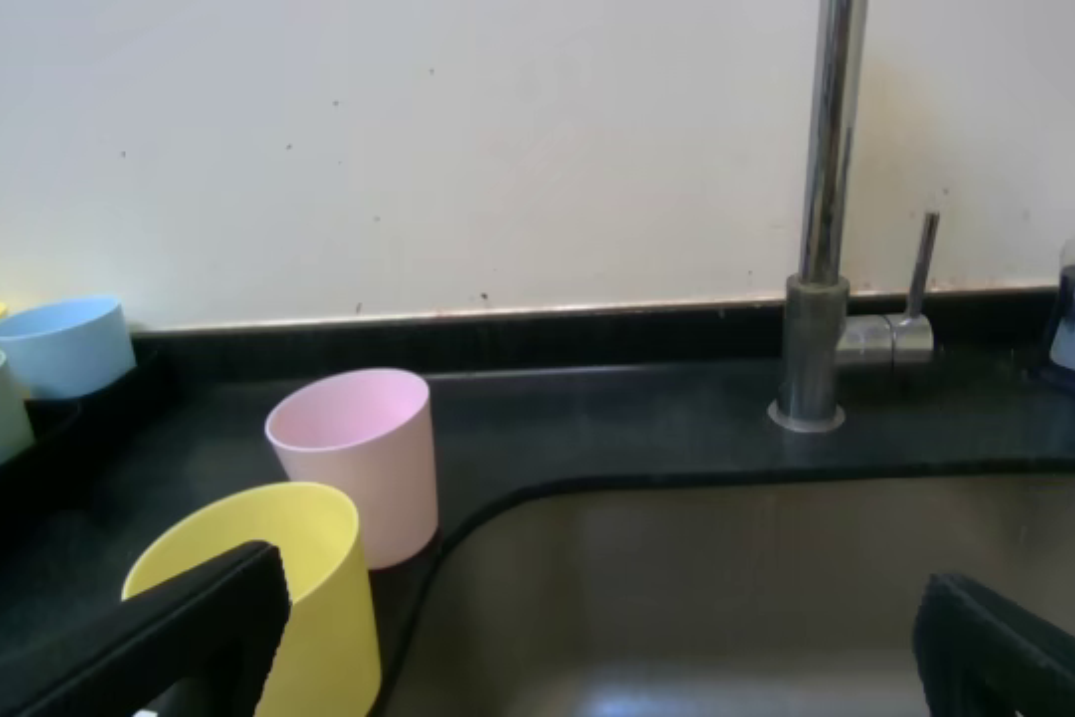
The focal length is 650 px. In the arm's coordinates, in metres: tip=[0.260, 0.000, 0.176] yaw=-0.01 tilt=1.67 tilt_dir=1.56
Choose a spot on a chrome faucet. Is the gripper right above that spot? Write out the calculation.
Chrome faucet: at (825, 220)
Where the gripper would land: below the picture
Error right in the picture: about 0.101 m
Error up in the picture: about 0.295 m
Picture right, in the arm's axes = (cos(yaw), sin(yaw)) = (cos(-0.01), sin(-0.01)) = (1.000, -0.010)
Picture up, in the arm's axes = (-sin(yaw), cos(yaw)) = (0.010, 1.000)
Move = error right * picture right + error up * picture up = 0.101 * (1.000, -0.010) + 0.295 * (0.010, 1.000) = (0.104, 0.294) m
Target = tip + move = (0.260, 0.000) + (0.104, 0.294) = (0.364, 0.294) m
Length of the move = sqrt(0.104^2 + 0.294^2) = 0.312 m
Lined up (within 0.02 m)? 0.312 >= 0.02, so no
